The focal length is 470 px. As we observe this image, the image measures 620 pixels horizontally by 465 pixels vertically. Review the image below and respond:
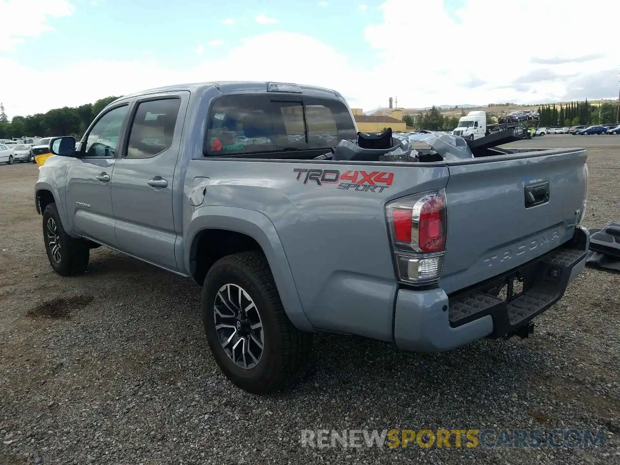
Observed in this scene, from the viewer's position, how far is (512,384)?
2.97 m

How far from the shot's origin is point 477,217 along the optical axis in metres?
2.26

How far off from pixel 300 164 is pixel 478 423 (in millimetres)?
1754

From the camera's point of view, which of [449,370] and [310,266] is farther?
[449,370]

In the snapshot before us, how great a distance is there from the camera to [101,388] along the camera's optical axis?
3096 millimetres

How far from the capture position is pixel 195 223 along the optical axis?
10.1ft

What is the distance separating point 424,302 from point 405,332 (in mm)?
175

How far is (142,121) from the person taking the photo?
12.8 ft

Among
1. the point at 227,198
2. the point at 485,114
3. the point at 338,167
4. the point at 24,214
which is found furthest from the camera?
the point at 485,114

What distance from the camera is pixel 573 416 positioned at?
263cm

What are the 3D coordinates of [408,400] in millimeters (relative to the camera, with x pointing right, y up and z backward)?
(602, -1028, -2852)

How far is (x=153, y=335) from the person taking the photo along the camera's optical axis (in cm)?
389

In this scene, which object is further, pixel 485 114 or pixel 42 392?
pixel 485 114

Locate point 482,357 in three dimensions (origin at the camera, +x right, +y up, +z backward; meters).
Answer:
(1.22, -0.89, -3.32)

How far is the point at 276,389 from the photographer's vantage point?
2812mm

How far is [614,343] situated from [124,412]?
135 inches

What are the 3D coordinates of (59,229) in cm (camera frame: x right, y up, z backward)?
(-276, 3, -515)

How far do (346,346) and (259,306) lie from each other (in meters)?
1.11

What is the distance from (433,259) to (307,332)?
937mm

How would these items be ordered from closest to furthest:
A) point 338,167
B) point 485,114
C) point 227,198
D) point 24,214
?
point 338,167 < point 227,198 < point 24,214 < point 485,114

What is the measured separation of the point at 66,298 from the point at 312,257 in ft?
11.6

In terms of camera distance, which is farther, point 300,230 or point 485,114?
point 485,114

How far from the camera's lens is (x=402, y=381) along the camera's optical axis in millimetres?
3055
